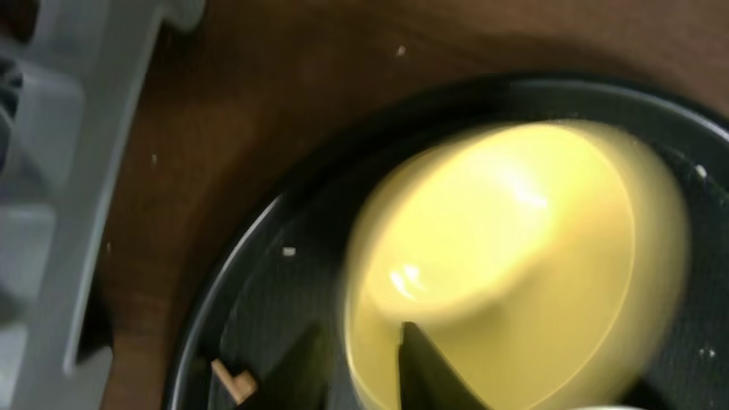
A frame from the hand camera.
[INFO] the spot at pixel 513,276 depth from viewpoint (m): 0.155
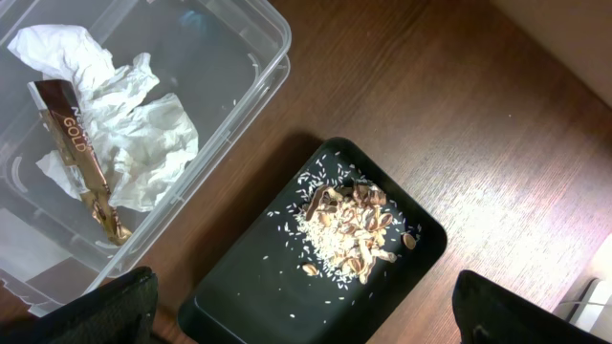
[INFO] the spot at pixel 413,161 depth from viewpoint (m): 0.385
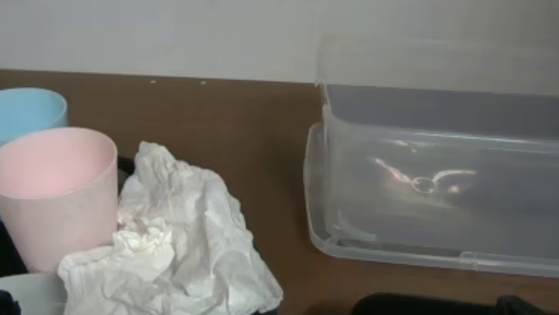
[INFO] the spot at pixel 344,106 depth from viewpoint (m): 0.483
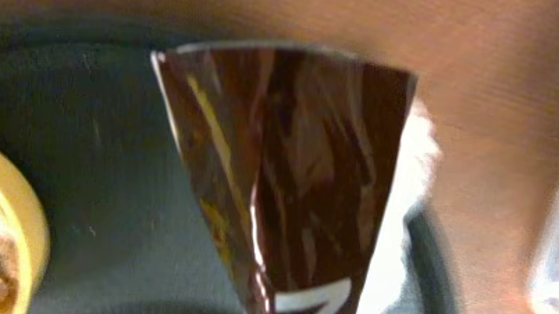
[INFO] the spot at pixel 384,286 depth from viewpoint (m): 0.237
